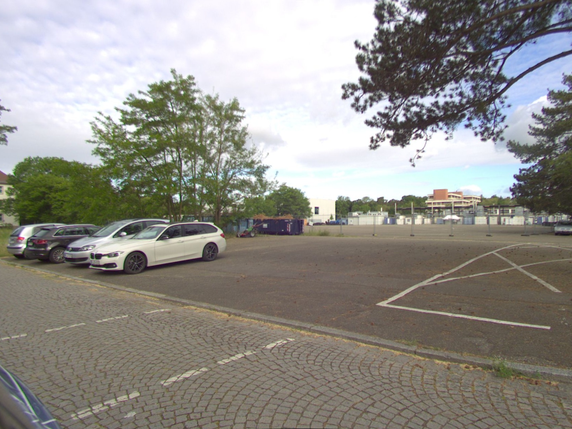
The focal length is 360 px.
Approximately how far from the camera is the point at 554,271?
29.0 ft

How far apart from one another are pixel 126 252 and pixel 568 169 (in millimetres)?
40050

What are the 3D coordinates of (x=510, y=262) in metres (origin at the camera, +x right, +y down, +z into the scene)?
(6.76, 1.40, 10.43)

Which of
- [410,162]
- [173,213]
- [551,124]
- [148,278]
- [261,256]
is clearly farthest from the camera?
[551,124]

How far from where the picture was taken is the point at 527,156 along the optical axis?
3995 centimetres

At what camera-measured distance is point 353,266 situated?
35.6 feet

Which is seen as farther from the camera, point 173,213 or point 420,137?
point 173,213

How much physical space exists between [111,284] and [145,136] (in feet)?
46.1

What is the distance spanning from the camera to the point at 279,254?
14.8 meters

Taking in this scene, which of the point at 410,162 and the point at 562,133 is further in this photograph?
the point at 562,133

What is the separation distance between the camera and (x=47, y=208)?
77551 millimetres

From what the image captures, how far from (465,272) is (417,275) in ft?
4.56

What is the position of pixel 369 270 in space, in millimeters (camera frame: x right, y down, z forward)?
(2418, 1552, 10171)

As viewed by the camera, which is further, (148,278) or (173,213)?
(173,213)

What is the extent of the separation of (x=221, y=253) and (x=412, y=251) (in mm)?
7466

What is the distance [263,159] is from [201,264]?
1701cm

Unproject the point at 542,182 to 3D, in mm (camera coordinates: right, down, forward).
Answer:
(27171, -3324, 36575)

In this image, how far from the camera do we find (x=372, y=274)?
9.39 metres

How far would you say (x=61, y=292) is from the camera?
846 centimetres

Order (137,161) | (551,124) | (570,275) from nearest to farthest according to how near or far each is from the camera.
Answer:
(570,275) < (137,161) < (551,124)

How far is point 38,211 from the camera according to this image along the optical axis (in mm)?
76172

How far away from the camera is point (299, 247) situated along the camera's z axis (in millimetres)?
17458

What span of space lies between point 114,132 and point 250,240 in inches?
426
